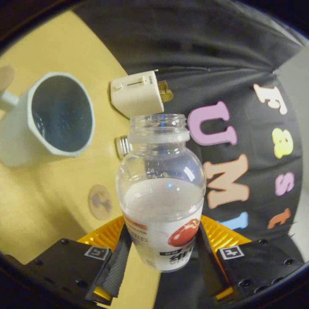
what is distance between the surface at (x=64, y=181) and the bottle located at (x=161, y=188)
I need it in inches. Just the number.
6.4
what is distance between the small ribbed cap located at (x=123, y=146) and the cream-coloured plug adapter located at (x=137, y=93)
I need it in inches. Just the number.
7.4
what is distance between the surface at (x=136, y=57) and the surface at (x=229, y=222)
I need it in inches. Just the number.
52.5
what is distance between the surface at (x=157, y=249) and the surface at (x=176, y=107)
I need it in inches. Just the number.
34.8
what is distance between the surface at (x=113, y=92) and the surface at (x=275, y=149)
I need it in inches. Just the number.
43.3
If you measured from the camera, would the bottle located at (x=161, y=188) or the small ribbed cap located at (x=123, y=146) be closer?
bottle
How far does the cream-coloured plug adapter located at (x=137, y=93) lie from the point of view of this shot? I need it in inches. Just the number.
15.4
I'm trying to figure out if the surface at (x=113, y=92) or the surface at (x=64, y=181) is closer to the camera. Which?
surface at (x=64, y=181)
